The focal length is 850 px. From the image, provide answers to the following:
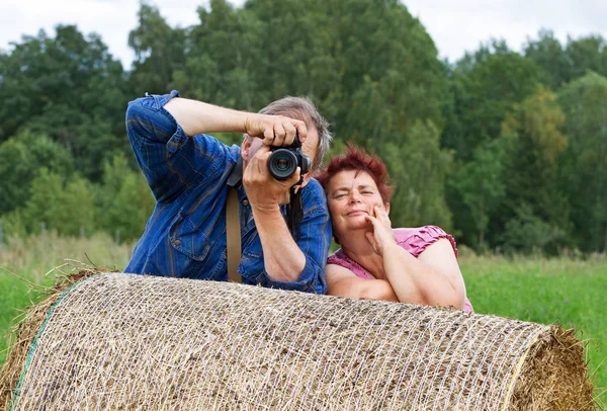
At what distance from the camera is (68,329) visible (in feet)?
11.3

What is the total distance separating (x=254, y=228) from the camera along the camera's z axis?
4078 mm

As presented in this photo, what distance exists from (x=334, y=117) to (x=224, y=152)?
35.8 metres

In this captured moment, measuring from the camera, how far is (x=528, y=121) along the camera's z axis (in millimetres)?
48438

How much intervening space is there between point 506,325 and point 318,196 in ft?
4.64

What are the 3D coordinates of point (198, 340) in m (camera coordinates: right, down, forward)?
(-0.39, 0.51, 3.19)

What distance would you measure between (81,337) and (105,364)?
19cm

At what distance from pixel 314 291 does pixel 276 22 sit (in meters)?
37.7

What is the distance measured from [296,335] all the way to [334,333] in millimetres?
142

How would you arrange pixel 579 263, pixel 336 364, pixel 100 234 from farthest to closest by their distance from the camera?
1. pixel 100 234
2. pixel 579 263
3. pixel 336 364

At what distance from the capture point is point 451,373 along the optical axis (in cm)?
284

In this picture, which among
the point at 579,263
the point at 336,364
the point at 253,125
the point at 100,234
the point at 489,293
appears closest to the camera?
the point at 336,364

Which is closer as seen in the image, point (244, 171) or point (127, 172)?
point (244, 171)

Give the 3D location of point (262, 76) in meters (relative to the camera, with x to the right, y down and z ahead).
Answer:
(-1.91, -6.02, 39.53)

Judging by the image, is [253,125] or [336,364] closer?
[336,364]

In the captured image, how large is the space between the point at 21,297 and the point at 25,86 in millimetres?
41855

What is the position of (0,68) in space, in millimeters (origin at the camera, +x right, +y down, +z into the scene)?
(-17521, -7927, 48969)

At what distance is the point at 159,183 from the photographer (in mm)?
4055

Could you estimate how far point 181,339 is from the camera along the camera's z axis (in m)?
3.22

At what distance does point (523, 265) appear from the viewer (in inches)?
570

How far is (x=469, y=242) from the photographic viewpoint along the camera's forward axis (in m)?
48.2

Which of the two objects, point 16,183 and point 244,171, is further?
point 16,183

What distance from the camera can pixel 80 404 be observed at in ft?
10.6
